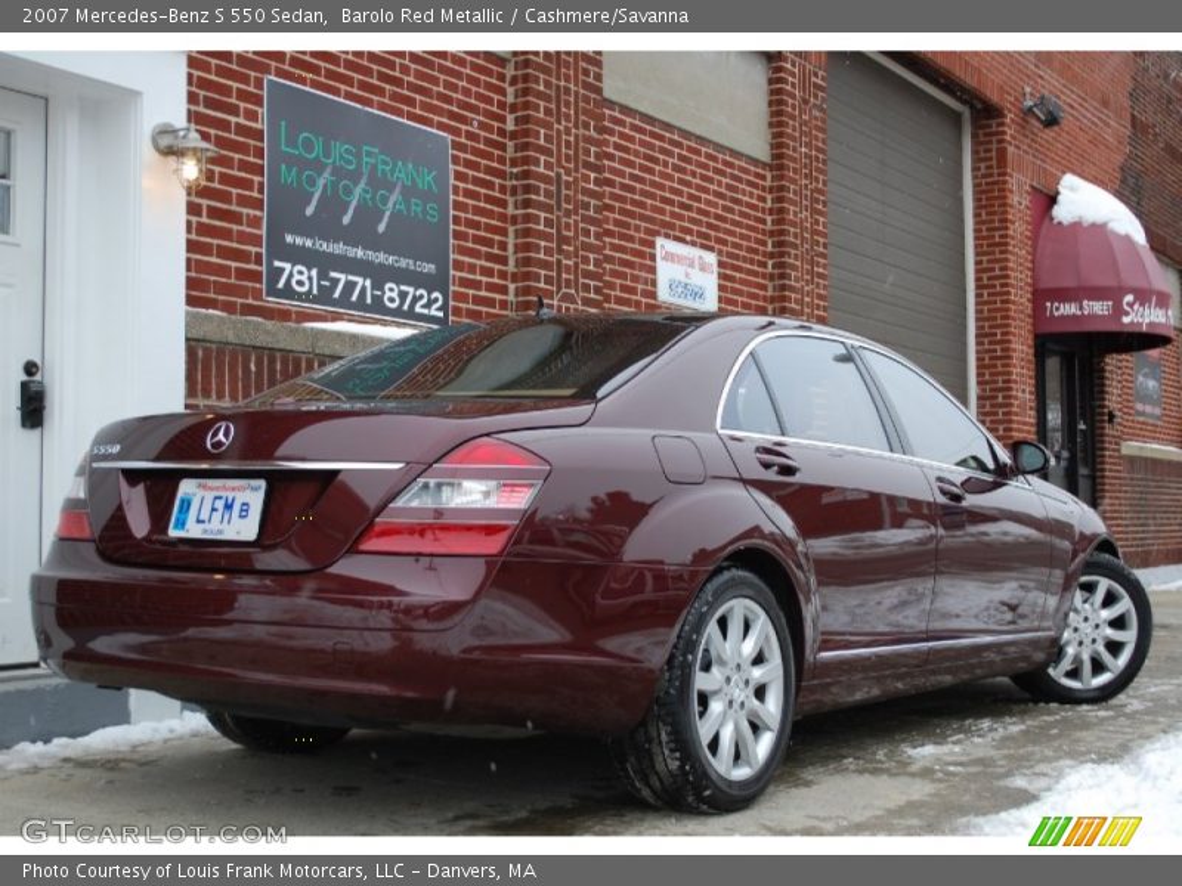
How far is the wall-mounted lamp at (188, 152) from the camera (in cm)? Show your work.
Edge pixels: (158, 123), (203, 182)
Physical size ≈ 31.0 cm
Apparent size = √((203 − 158)² + (182 − 123)²) = 74 px
Focal length ≈ 1520 px
Depth = focal length × physical size / apparent size = 1520 × 31.0 / 74 = 636.8 cm
